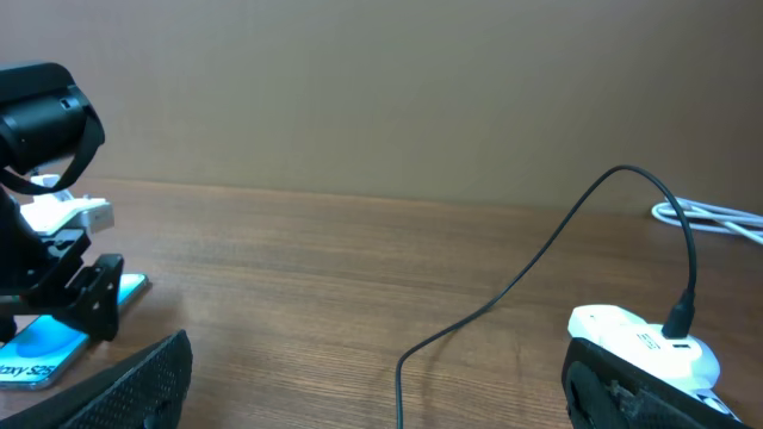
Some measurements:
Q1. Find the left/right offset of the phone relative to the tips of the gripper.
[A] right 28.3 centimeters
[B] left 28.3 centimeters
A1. B

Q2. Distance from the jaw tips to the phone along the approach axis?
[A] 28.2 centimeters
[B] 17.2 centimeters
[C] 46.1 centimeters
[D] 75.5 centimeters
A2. B

